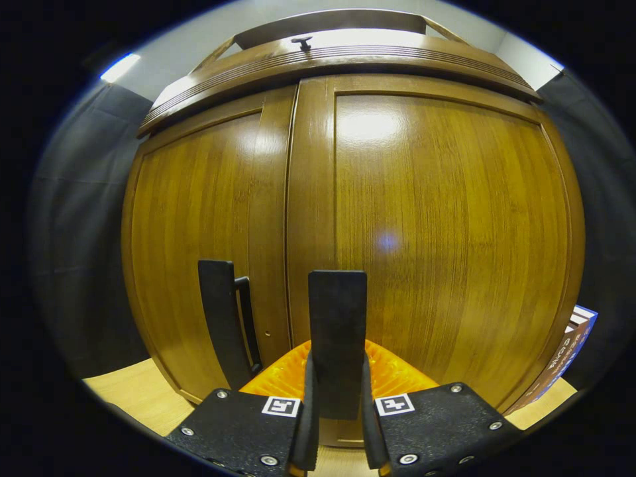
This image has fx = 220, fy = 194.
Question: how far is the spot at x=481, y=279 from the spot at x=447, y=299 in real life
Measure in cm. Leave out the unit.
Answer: 3.5

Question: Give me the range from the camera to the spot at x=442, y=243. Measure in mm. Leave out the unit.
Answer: 136

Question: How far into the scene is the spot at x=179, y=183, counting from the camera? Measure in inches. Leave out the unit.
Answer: 7.5

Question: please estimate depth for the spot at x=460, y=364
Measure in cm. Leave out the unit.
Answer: 12.9

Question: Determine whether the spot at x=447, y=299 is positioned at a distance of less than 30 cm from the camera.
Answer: Yes.

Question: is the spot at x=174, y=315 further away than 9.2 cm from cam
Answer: Yes.

